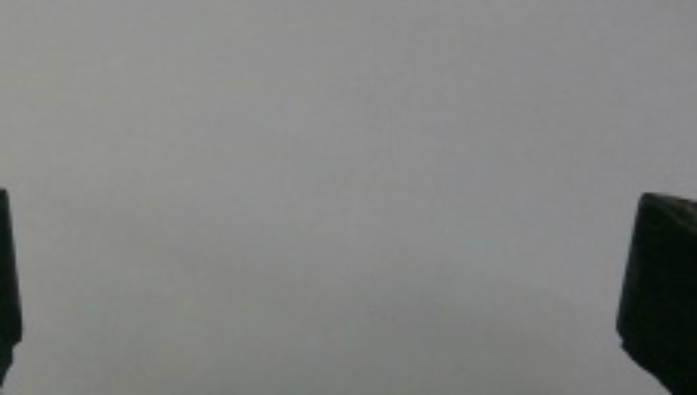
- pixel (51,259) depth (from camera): 15.5 cm
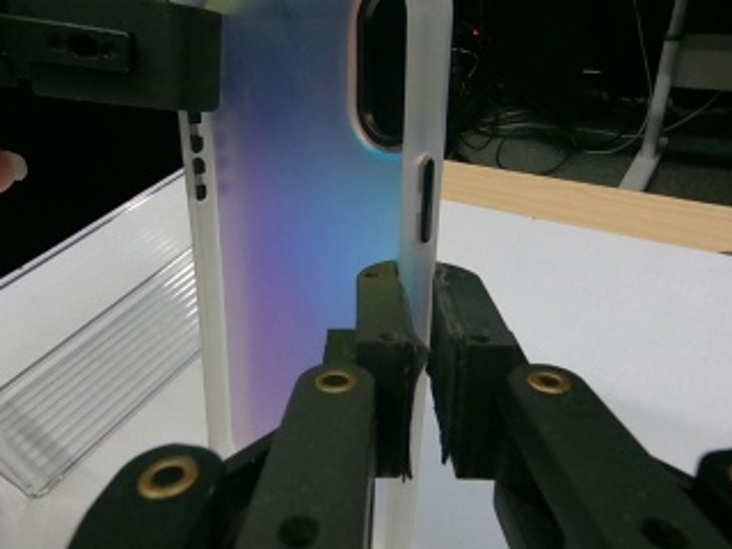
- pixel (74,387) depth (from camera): 33.7 cm
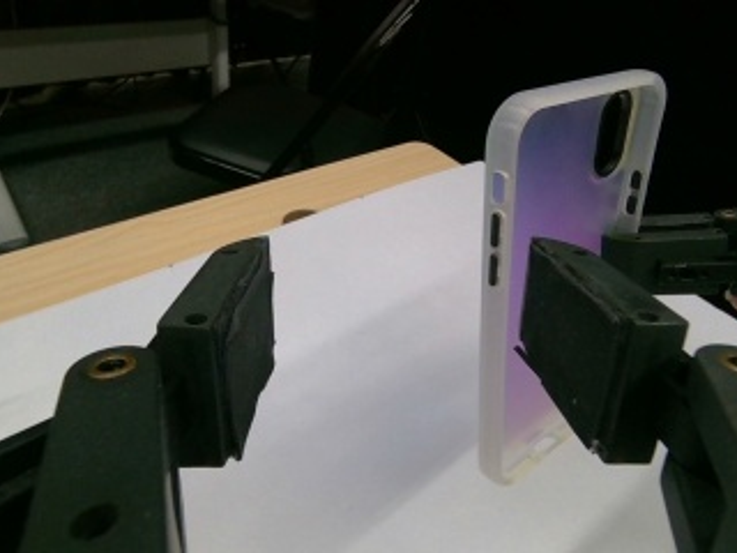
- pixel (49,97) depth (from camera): 183.8 cm
